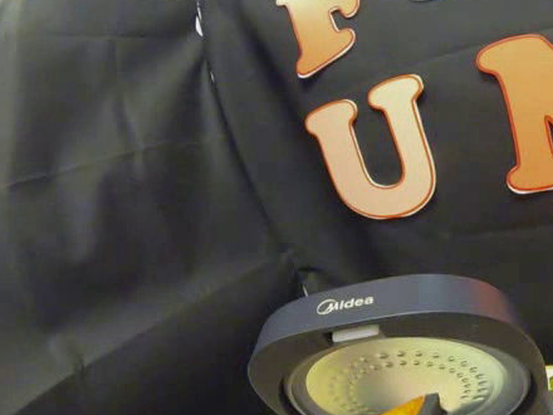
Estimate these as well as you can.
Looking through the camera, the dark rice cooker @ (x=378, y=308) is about 0.23 m away.
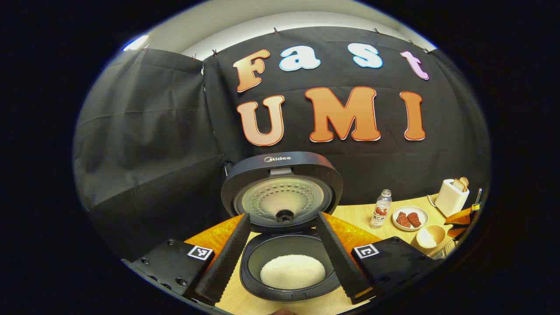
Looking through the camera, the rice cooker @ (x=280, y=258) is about 0.32 m away.
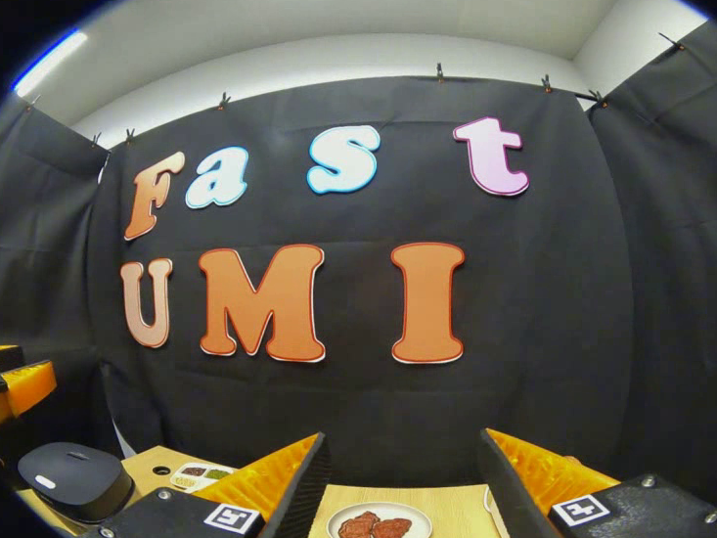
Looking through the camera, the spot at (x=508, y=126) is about 0.78 m away.
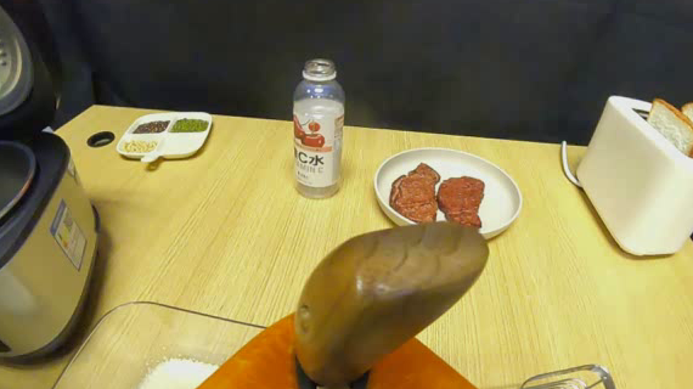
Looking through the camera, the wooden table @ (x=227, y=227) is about 0.47 m away.
